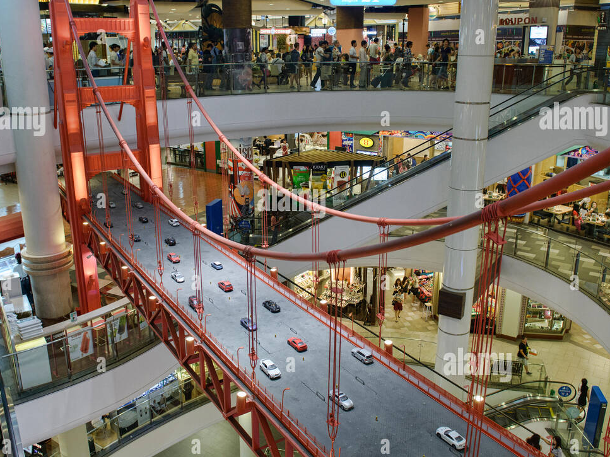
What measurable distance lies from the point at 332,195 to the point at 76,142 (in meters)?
5.84

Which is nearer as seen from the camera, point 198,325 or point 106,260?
point 198,325

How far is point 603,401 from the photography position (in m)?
12.1

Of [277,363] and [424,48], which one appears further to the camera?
[424,48]

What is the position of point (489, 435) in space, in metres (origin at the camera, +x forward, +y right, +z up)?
(5.48, 1.71, -1.91)

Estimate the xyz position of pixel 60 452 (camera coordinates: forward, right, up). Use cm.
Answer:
(1310, -550, -505)

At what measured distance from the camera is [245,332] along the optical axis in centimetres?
742

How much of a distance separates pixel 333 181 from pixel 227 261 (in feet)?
31.7

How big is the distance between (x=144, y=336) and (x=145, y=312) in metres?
2.89

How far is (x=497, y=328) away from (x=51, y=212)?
13.6 metres

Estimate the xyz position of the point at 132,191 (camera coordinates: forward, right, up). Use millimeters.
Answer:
(14082, -4160, 894)

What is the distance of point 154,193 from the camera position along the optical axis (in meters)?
10.7

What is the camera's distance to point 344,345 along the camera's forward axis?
7227 millimetres

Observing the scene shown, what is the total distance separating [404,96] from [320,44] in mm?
3477

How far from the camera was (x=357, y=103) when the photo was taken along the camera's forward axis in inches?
628

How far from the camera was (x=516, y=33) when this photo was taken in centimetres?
3002

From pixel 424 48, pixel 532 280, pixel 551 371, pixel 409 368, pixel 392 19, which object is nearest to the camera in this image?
pixel 409 368

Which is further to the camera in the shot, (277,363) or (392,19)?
(392,19)

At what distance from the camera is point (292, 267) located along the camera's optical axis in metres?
14.4

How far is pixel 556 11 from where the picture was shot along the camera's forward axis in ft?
73.8

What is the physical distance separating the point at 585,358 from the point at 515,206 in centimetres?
1500

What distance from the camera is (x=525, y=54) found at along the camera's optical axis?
68.7 feet

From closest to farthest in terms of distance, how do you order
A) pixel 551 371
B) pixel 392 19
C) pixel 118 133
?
pixel 118 133 < pixel 551 371 < pixel 392 19
